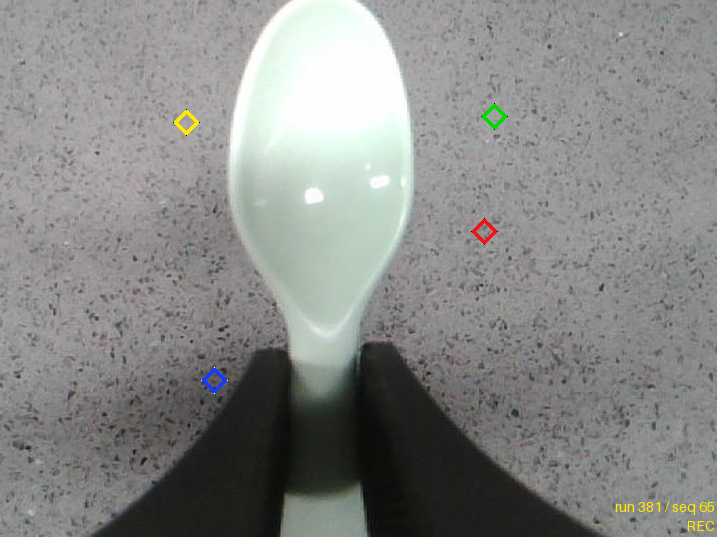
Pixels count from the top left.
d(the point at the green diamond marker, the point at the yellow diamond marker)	142mm.
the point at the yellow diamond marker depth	287mm.
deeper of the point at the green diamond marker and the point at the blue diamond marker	The point at the green diamond marker.
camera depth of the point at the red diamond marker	293mm.
